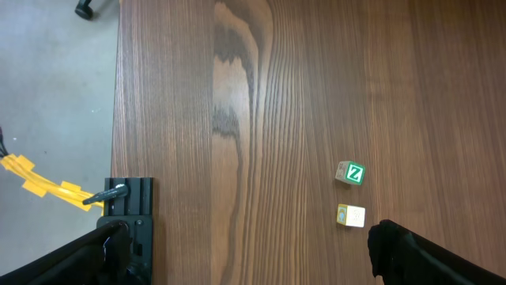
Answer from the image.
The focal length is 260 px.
From the middle of the image, which direction, right or left, should a sideways sweep go so that it meets the pale whitish block at (350, 213) on its way to the border?
Answer:
right
Scanning the camera image from right to left, does the pale whitish block at (350, 213) show up later than the gripper?
Answer:
no
